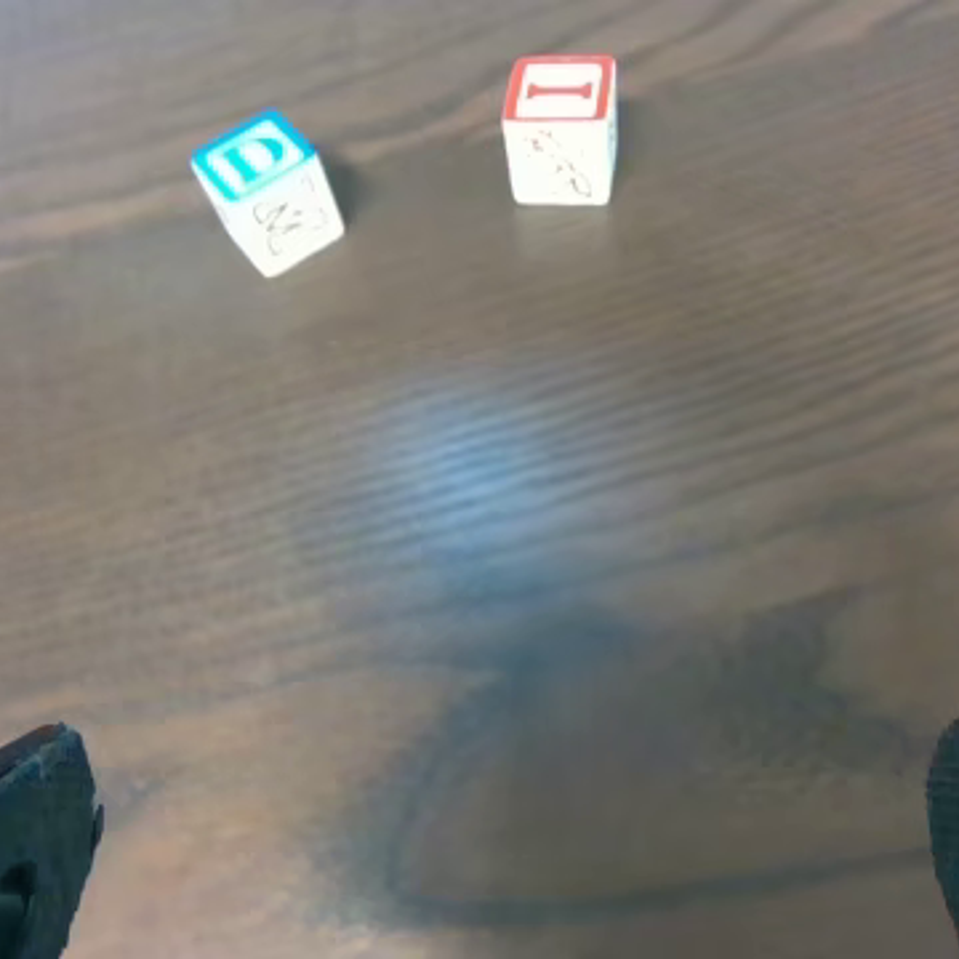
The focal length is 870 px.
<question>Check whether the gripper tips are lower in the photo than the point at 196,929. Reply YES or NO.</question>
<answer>NO</answer>
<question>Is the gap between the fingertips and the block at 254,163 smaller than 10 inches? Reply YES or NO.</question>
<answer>YES</answer>
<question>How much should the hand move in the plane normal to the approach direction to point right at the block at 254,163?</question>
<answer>left 2.8 inches; up 2.0 inches</answer>
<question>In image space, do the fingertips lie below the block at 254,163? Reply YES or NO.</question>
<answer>YES</answer>
